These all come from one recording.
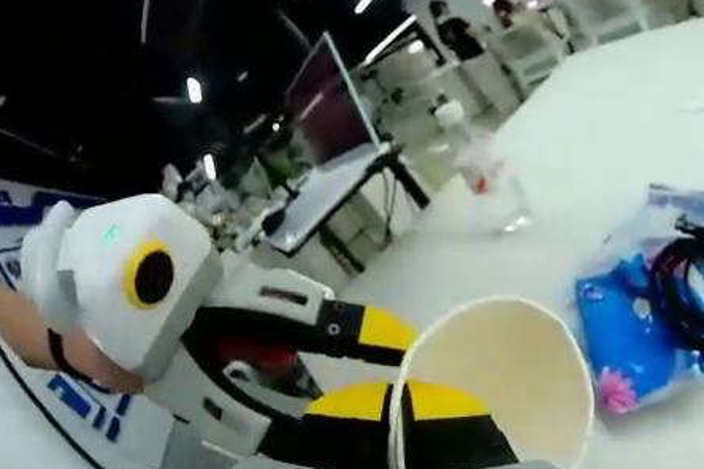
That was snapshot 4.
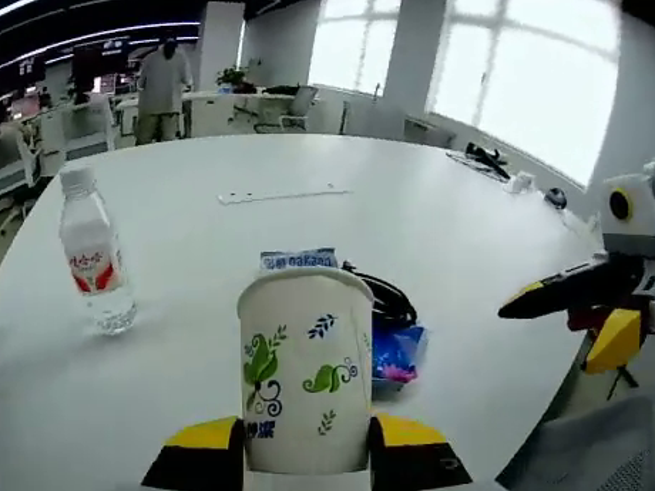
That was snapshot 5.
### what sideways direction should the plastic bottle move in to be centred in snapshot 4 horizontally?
Left.

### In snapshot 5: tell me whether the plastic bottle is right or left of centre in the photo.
Left.

